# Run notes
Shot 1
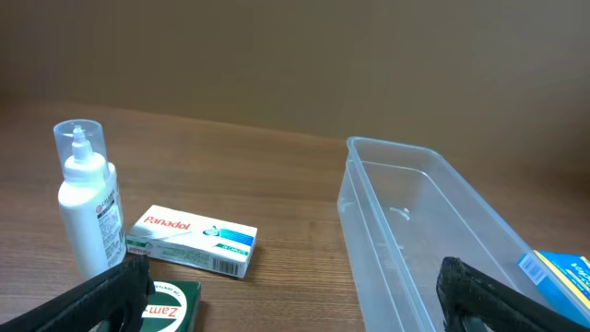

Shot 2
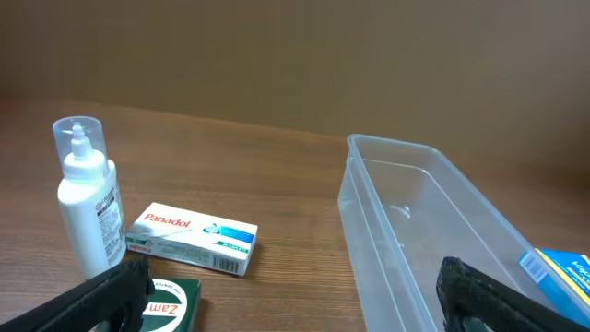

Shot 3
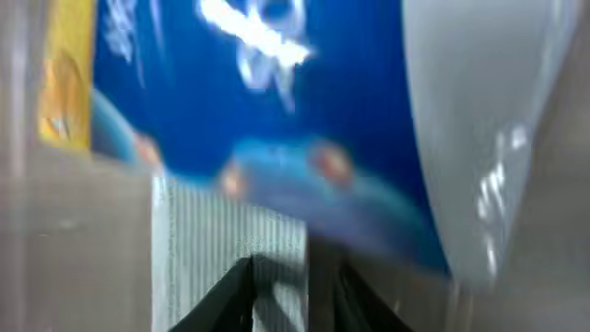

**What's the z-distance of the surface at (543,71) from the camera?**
116 millimeters.

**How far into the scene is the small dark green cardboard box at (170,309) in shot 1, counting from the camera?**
226 millimeters.

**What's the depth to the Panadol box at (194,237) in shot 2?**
288 millimeters.

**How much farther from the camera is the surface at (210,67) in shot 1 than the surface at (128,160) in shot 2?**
123 millimeters.

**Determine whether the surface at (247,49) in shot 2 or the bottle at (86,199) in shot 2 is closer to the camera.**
The bottle at (86,199) in shot 2.

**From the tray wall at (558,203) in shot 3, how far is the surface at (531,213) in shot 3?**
11 millimeters.

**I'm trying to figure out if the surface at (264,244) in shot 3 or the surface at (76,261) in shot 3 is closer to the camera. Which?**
The surface at (264,244) in shot 3.

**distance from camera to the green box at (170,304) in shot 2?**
227 millimeters.

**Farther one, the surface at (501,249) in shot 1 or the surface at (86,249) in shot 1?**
The surface at (501,249) in shot 1.

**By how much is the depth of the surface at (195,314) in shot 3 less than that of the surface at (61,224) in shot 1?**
250 millimeters.

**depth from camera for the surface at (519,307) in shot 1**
63 millimeters.

